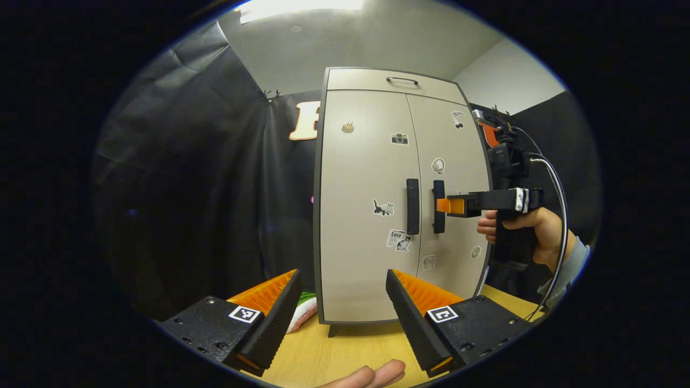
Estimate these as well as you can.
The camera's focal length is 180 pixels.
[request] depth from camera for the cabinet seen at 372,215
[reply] 40 cm
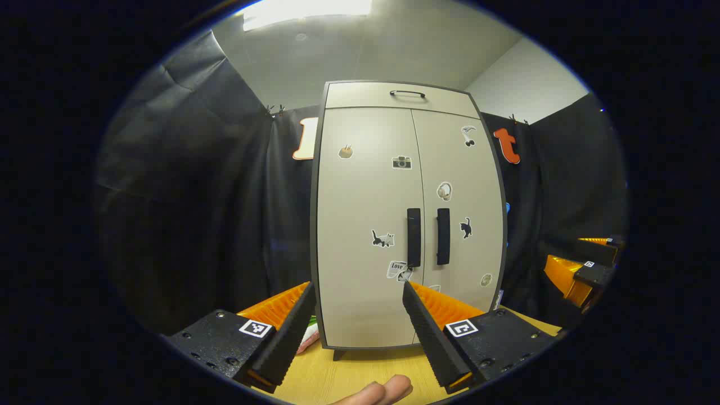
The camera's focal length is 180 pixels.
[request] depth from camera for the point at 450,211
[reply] 39 cm
